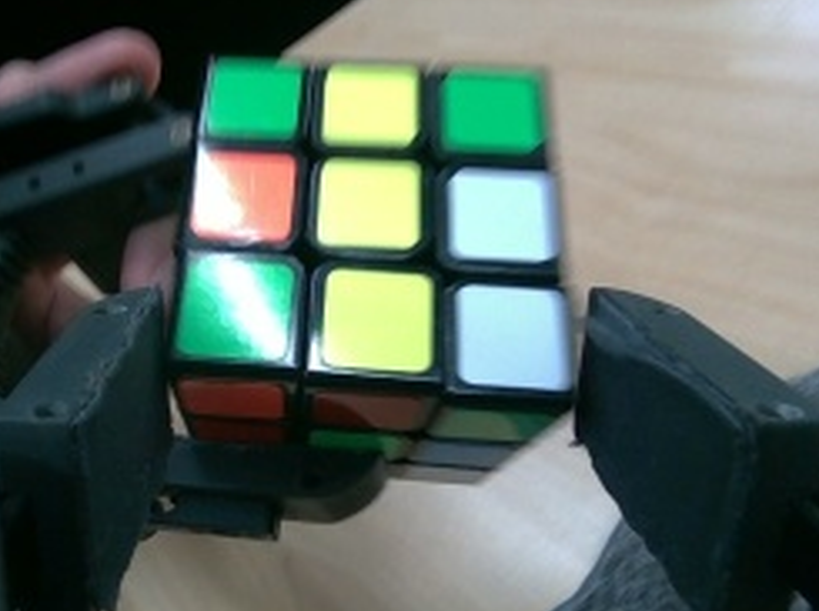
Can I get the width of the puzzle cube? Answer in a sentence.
For the puzzle cube, the width is 2.1 inches.
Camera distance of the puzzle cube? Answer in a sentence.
The range from the camera to the puzzle cube is 3.9 inches.
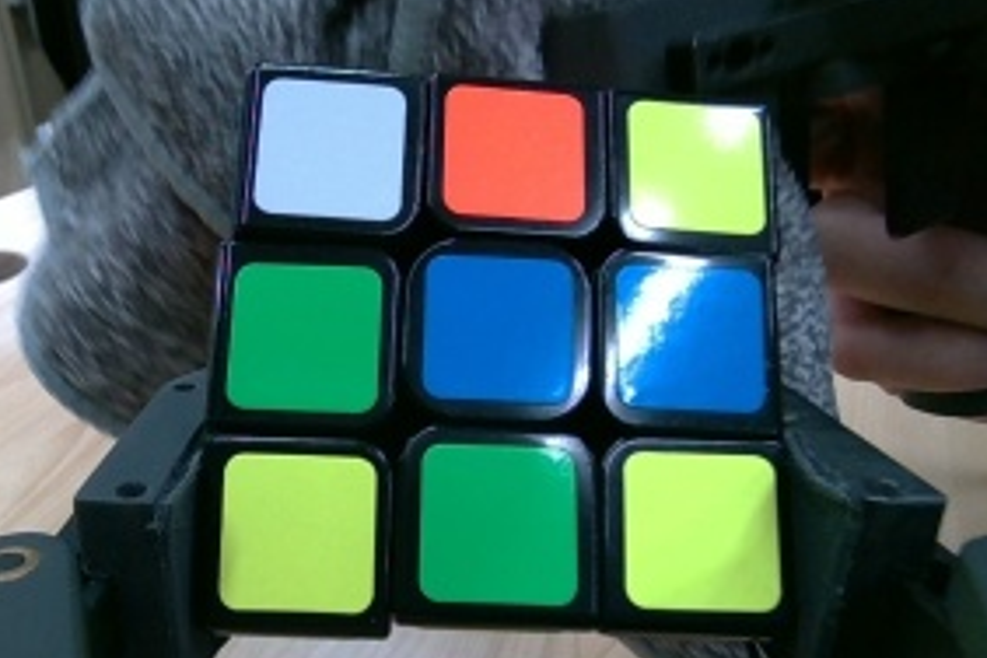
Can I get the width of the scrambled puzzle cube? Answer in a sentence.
For the scrambled puzzle cube, the width is 2.4 inches.
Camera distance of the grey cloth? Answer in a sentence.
The range from the camera to the grey cloth is 6.0 inches.
